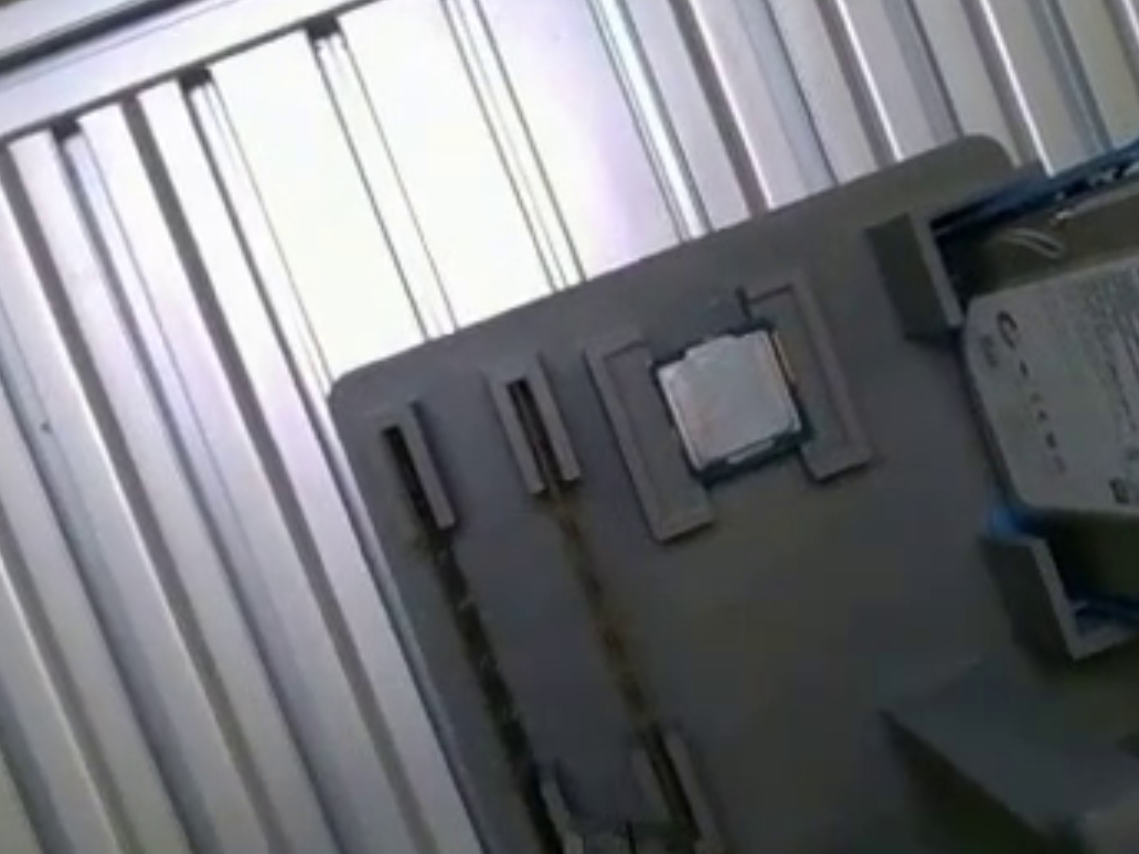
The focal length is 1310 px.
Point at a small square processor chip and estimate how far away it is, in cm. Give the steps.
Location: (733, 402)
Edges: (708, 338), (753, 463)
Apparent size = √((753 - 708)² + (463 - 338)²) = 133 px
True size ≈ 3.6 cm
Distance from the camera = focal length × true size / apparent size = 1310 × 3.6 / 133 = 35.5 cm
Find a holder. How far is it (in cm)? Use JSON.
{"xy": [799, 643], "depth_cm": 37.2}
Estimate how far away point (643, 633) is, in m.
0.370
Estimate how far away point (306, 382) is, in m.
0.375
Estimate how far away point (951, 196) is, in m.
0.334
